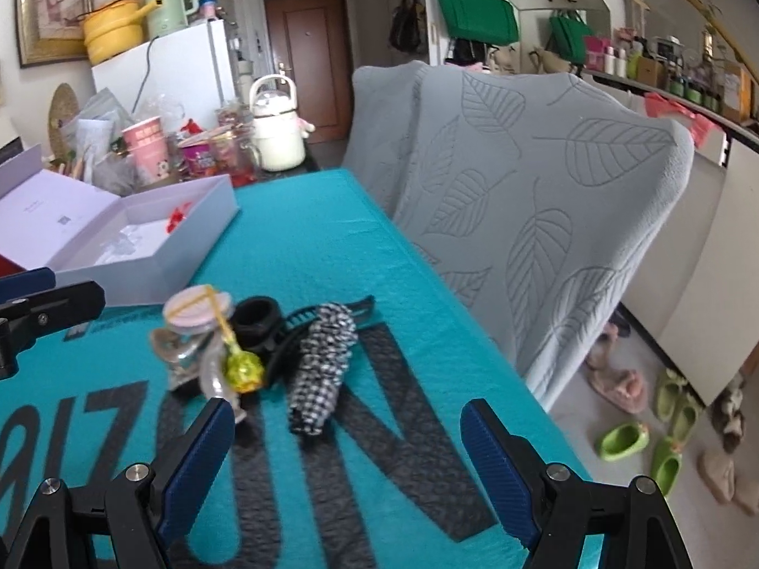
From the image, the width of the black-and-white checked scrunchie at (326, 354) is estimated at 0.030 metres.
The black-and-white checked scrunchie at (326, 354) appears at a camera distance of 0.220 metres.
